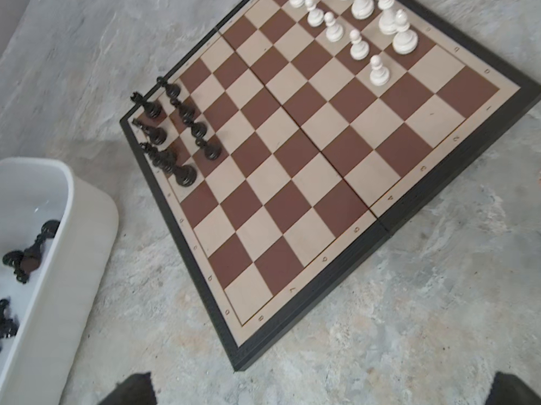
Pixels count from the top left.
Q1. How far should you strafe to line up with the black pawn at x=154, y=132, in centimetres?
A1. 15.7 cm to the left

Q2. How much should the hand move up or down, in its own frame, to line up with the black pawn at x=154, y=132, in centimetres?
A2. 3.1 cm down

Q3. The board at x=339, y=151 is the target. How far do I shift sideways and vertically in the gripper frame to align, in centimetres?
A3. 2.0 cm to the right / 2.2 cm down

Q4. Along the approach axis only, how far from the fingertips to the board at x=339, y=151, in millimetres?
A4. approximately 214 mm

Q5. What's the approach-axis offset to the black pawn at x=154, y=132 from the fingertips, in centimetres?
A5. approximately 28.6 cm

